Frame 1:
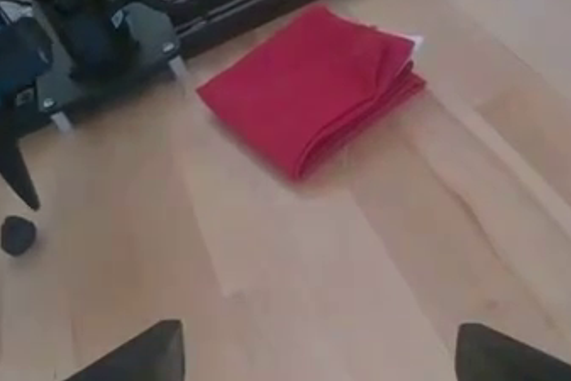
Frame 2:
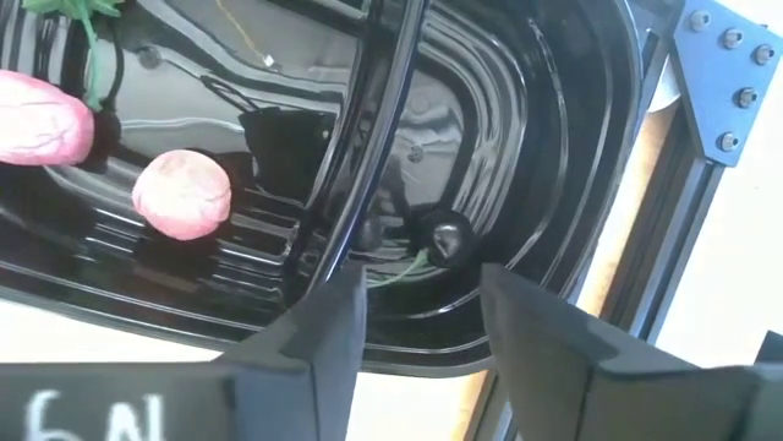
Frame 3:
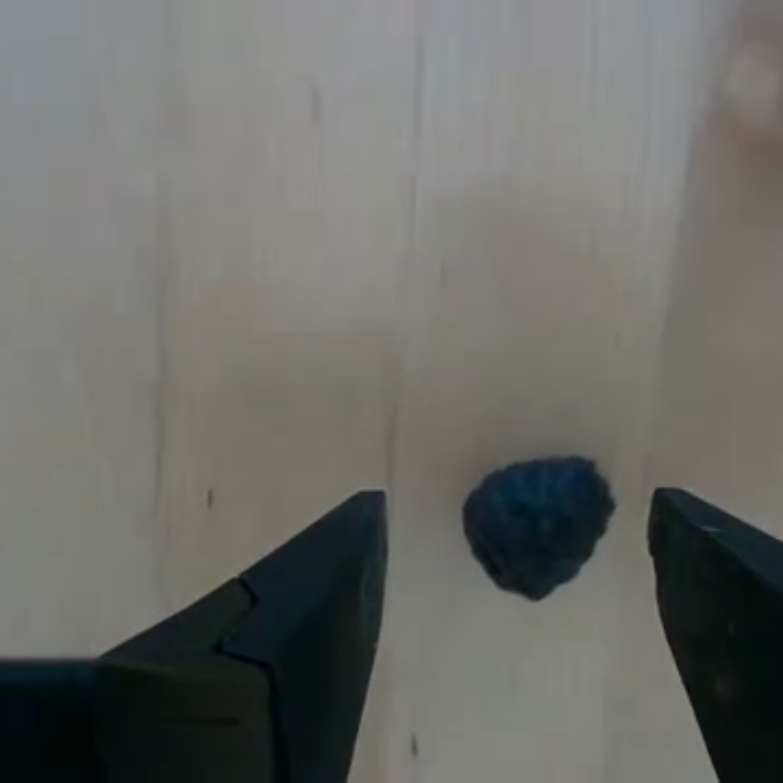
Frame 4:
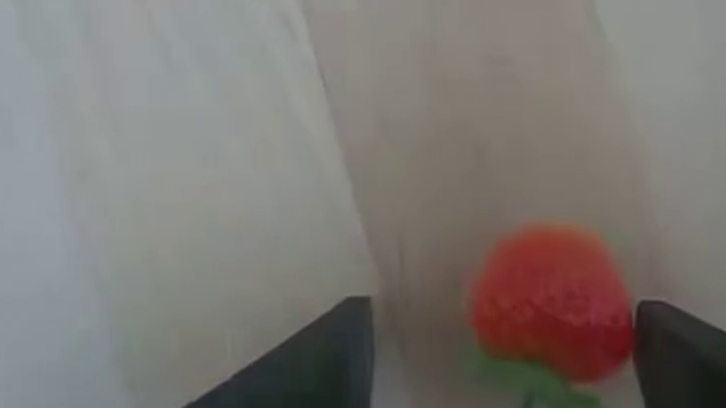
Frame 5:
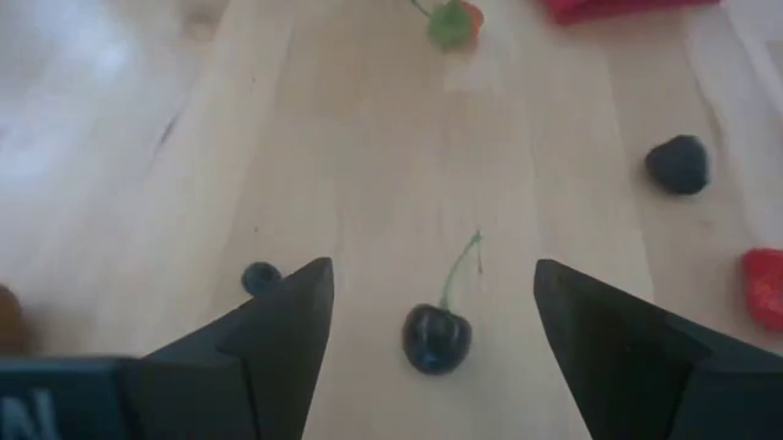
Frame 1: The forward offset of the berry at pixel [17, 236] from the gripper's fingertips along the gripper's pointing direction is 27.2 cm.
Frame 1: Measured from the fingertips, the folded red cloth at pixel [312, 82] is 29.3 cm away.
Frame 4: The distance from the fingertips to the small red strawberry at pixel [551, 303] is 1.3 cm.
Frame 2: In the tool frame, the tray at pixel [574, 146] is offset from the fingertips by 6.2 cm right, 2.8 cm up and 6.2 cm forward.
